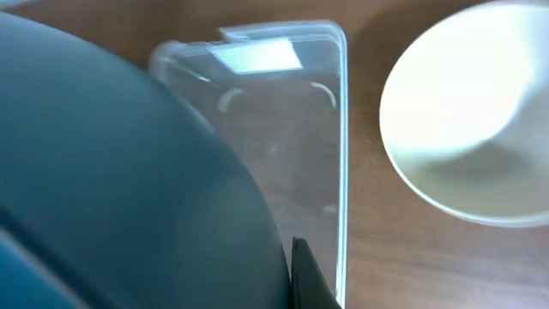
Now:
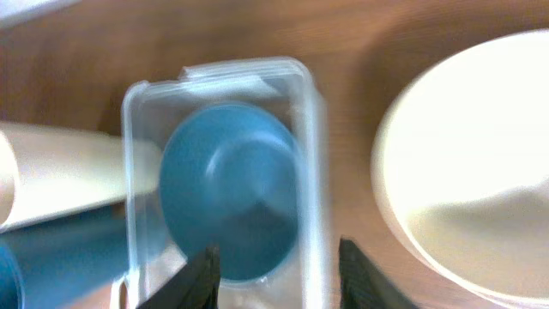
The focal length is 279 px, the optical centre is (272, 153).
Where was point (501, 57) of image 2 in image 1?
[442, 37]
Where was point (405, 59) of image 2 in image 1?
[375, 47]
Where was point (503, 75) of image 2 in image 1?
[446, 52]
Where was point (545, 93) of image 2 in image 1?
[475, 68]
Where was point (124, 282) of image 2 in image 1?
hidden
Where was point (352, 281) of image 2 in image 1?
on the gripper
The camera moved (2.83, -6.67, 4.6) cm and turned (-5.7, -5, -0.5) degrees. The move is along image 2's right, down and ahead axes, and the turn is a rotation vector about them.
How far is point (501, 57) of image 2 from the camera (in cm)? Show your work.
In image 1: (442, 37)
Lens distortion: small
With the camera's turn undone = (442, 37) rotated by (5.7, 5, 0.5) degrees = (489, -4)
Parallax in y = -4 - 57 = -61 px
Pixels from centre = -4 - 153 = -157 px
Depth = (focal length * move down - pixels from centre * move ahead) / parallax = (279 * (-6.67) - (-157) * 4.6) / (-61) = (-1860.93 - (-722.2)) / (-61) = -1138.73 / (-61) = 18.7 cm
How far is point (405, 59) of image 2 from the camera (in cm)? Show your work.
In image 1: (375, 47)
Lens distortion: small
With the camera's turn undone = (375, 47) rotated by (5.7, 5, 0.5) degrees = (410, 10)
Parallax in y = 10 - 59 = -49 px
Pixels from centre = 10 - 153 = -143 px
Depth = (focal length * move down - pixels from centre * move ahead) / parallax = (279 * (-6.67) - (-143) * 4.6) / (-49) = (-1860.93 - (-657.8)) / (-49) = -1203.13 / (-49) = 24.6 cm
